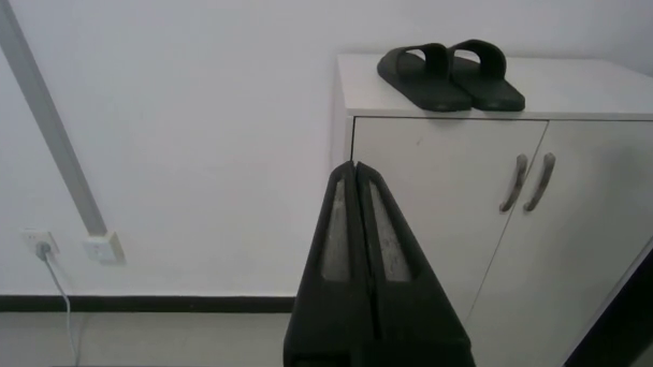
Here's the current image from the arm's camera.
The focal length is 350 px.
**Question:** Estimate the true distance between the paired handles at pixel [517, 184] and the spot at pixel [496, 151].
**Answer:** Around 5.8 cm, point to point.

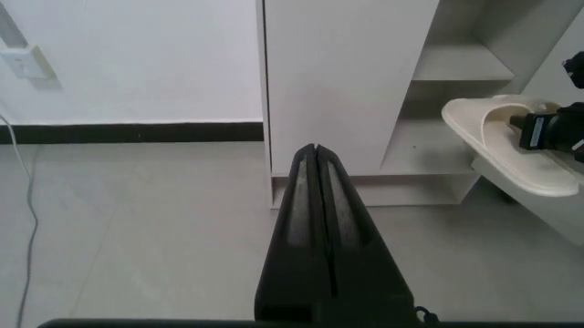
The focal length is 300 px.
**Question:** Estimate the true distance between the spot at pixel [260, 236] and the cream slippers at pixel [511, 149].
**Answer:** Around 51.6 cm, point to point.

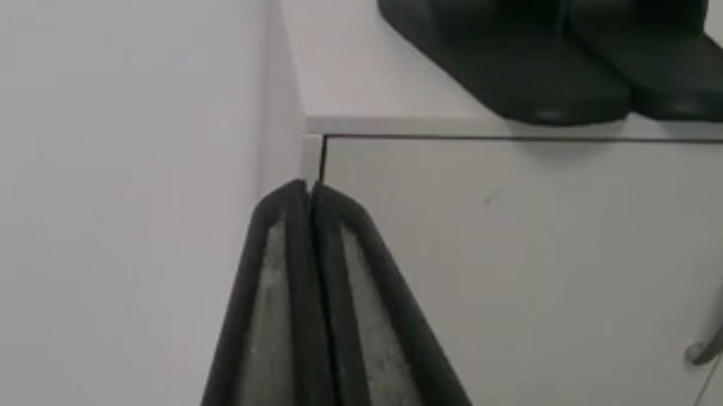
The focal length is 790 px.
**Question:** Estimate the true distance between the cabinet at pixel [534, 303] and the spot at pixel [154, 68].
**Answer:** Around 34.2 cm, point to point.

